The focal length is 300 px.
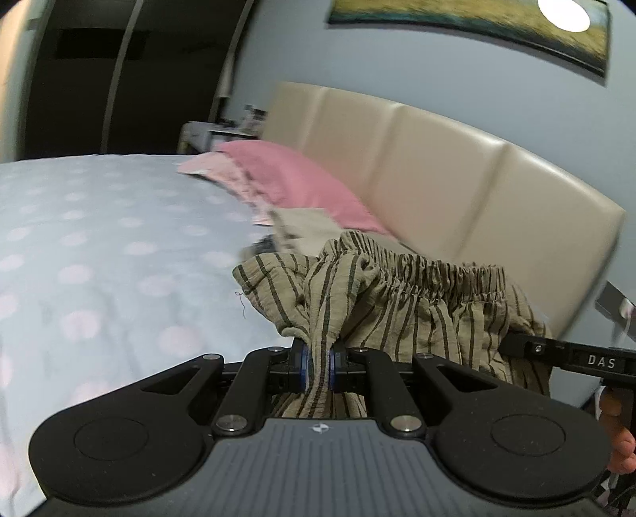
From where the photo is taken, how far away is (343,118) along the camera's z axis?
117.5cm

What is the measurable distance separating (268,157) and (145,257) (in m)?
0.60

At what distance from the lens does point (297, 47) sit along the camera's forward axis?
1.41 metres

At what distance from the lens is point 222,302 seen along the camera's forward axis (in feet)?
1.68

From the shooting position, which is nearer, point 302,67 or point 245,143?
point 245,143

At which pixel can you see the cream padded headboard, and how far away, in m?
(437, 178), 0.944 m

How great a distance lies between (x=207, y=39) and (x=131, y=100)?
0.70 m

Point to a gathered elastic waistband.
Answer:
[398, 294]

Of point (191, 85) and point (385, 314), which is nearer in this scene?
point (385, 314)

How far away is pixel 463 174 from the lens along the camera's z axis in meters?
0.88

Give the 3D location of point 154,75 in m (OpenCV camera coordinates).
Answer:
(-1.124, -1.297, 1.432)

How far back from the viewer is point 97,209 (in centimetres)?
62.8

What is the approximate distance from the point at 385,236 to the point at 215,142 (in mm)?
1084

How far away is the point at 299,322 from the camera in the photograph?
13.4 centimetres

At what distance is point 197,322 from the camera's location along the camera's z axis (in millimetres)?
449

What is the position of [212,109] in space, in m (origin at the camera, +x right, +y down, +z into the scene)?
(-0.821, -1.196, 1.885)

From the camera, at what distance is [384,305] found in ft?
0.51

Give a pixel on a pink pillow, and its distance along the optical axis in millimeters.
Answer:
(294, 178), 896 millimeters

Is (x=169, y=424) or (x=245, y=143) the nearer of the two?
(x=169, y=424)

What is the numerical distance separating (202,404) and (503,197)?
0.98 meters
